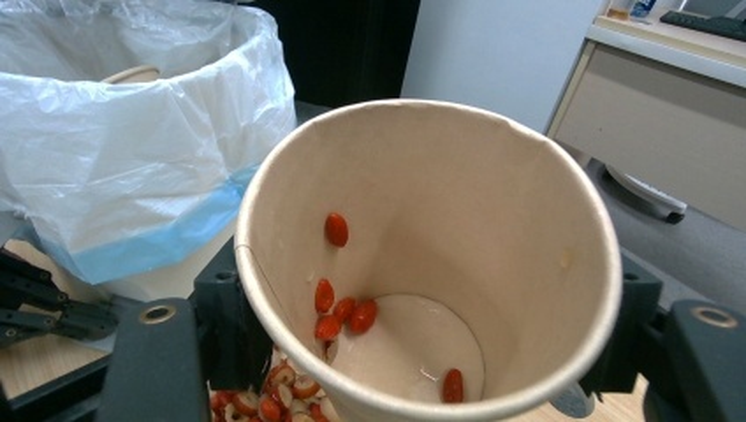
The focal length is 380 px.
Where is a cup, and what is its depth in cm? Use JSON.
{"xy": [428, 255], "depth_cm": 15.5}
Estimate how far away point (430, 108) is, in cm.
10.4
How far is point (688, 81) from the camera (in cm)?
107.9
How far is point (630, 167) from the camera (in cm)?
127.4
